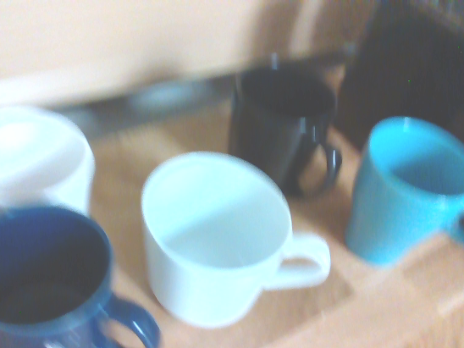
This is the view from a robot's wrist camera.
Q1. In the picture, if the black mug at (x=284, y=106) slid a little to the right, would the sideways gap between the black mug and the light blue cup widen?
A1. No.

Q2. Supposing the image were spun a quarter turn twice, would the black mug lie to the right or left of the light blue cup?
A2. Right.

